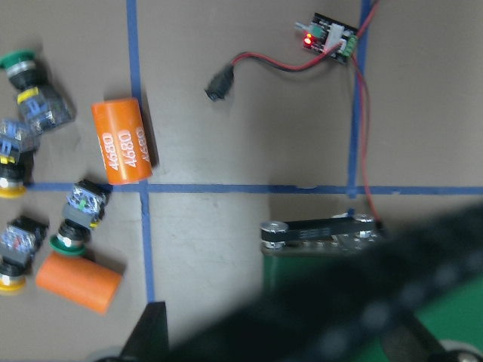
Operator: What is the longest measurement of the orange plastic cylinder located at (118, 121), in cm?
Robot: 8.4 centimeters, roughly.
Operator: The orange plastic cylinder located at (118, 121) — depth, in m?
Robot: The depth is 0.349 meters.
